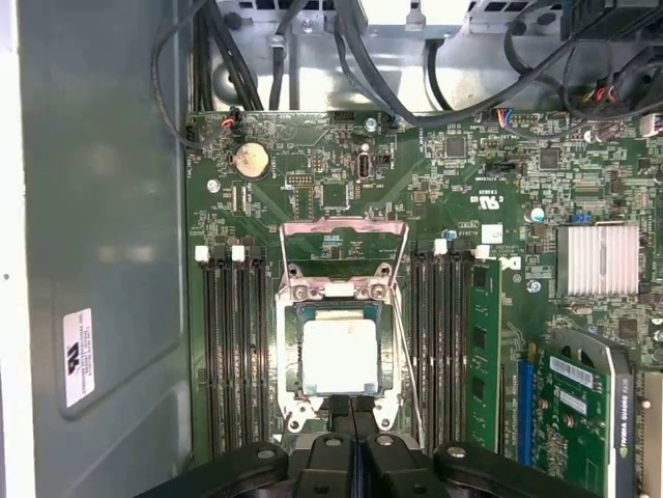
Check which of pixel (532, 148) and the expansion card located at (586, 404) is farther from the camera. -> pixel (532, 148)
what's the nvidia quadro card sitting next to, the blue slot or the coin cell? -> The Quadro card is next to the blue slot.
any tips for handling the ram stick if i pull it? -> Open the slot latch first, then hold the stick by its edges and keep off the gold contacts.
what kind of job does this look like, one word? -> Assembly
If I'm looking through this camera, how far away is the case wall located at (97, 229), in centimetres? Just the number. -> 14.9
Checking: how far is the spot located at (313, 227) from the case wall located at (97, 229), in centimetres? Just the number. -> 12.0
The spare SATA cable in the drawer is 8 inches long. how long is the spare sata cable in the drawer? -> 8 inches
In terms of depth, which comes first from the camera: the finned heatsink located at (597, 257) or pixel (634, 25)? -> pixel (634, 25)
